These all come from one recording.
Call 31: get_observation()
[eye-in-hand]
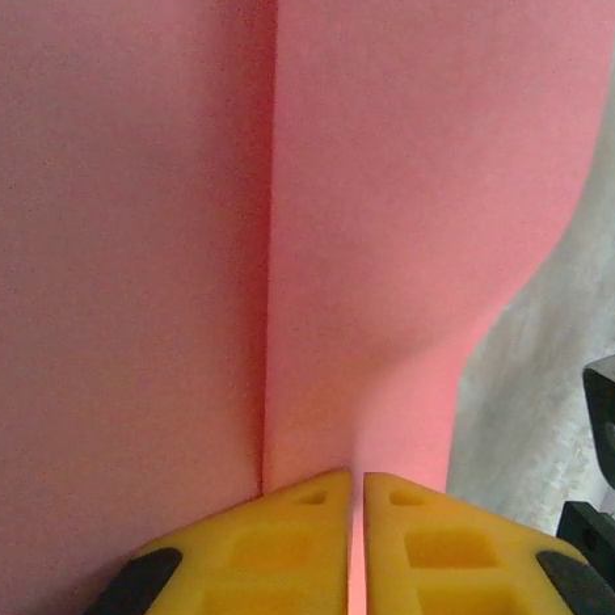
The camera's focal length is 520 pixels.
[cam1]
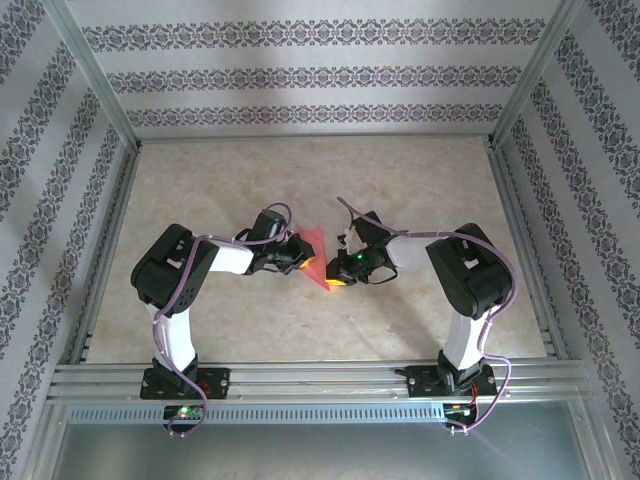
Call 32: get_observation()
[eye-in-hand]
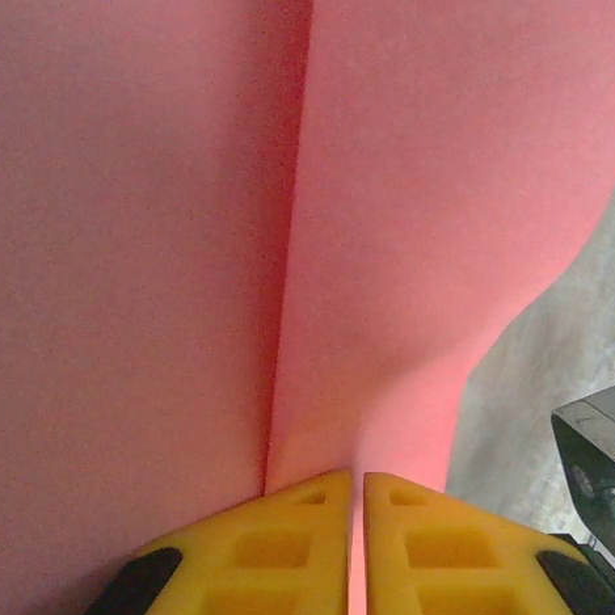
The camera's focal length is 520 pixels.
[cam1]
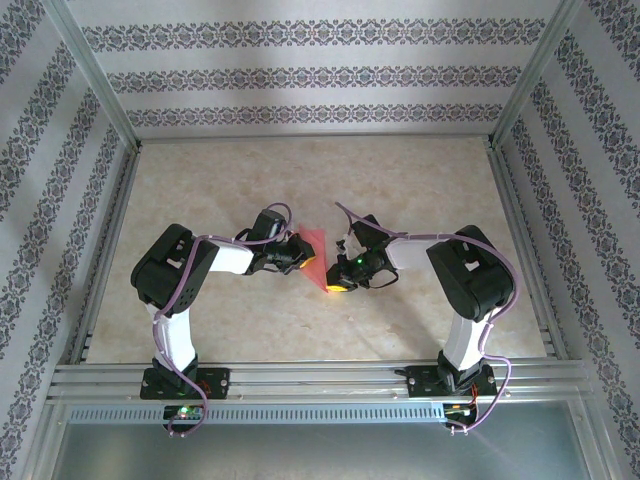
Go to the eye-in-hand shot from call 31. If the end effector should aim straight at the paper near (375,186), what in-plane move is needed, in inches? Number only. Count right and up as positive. [+0, +2]
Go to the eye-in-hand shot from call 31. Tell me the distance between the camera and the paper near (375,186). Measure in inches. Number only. 4
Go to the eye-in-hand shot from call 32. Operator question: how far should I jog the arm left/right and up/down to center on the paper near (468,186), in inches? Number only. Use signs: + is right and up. [+1, +2]
